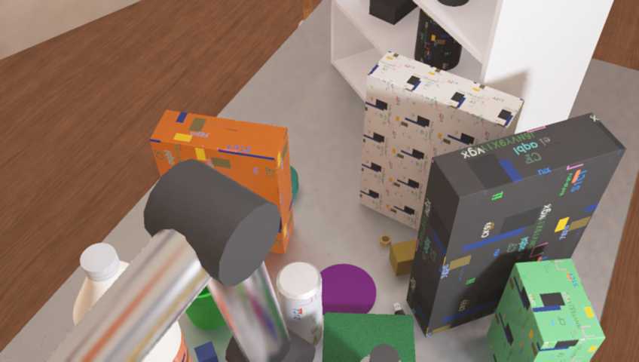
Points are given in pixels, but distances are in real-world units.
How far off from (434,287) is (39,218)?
1.797 meters

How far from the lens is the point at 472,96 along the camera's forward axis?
29.83 inches

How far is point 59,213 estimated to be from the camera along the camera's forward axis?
2.178 meters

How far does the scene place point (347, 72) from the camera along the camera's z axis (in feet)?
3.865

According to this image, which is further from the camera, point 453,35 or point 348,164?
point 348,164

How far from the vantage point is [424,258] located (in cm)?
75.1

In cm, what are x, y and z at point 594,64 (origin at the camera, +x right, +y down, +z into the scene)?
(52.6, -22.3, 120.2)

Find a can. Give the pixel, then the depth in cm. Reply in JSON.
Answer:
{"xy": [301, 299], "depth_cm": 71.8}

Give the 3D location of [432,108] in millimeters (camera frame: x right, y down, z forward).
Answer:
(137, -89, 766)

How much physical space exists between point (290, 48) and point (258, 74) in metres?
0.098

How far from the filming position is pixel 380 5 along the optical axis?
103.8 centimetres

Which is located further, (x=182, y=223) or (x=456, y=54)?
(x=456, y=54)

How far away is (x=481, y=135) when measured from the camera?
0.751 meters

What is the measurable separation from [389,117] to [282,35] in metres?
2.130

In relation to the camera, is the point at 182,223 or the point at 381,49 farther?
the point at 381,49

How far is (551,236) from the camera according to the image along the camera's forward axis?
2.437ft

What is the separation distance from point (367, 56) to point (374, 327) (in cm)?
59.3

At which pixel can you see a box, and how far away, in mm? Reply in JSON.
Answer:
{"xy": [422, 130], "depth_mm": 800}

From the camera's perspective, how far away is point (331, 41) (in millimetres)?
1173
